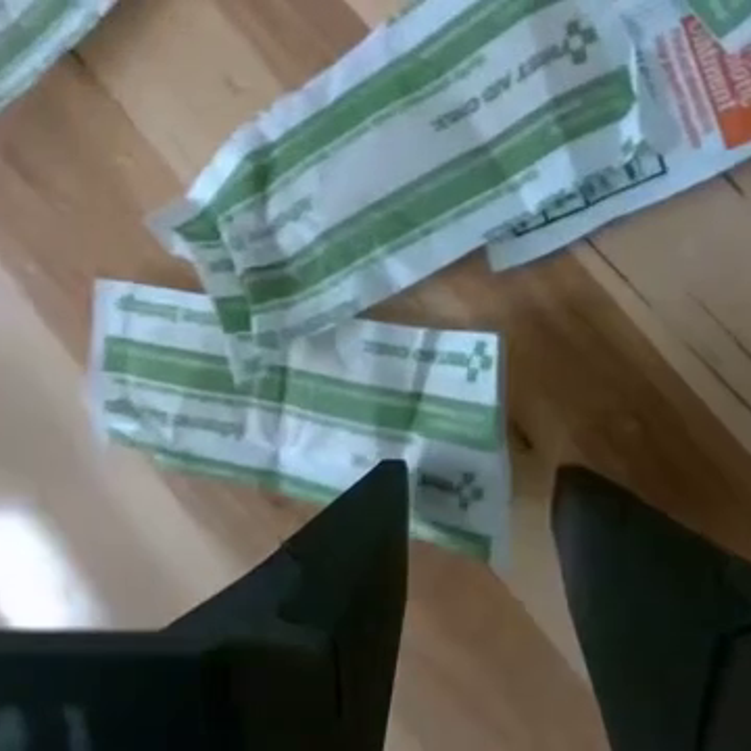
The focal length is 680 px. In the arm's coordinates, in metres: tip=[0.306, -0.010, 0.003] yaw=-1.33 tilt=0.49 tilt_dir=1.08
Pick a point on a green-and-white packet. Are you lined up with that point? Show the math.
Green-and-white packet: at (434, 447)
Where the gripper would land: (509, 493)
Gap right in the image ≈ -0.013 m
Gap up in the image ≈ 0.007 m
Image right, in the arm's axes = (cos(yaw), sin(yaw)) = (cos(-1.33), sin(-1.33)) = (0.238, -0.971)
Image up, in the arm's axes = (-sin(yaw), cos(yaw)) = (0.971, 0.238)
Move = gap right · image right + gap up · image up = -0.013 · (0.238, -0.971) + 0.007 · (0.971, 0.238) = (0.004, 0.014) m
Target = tip + move = (0.306, -0.010) + (0.004, 0.014) = (0.310, 0.004) m
Distance to move = √(0.004² + 0.014²) = 0.015 m
Lined up (within 0.02 m)? 0.015 < 0.02, so yes
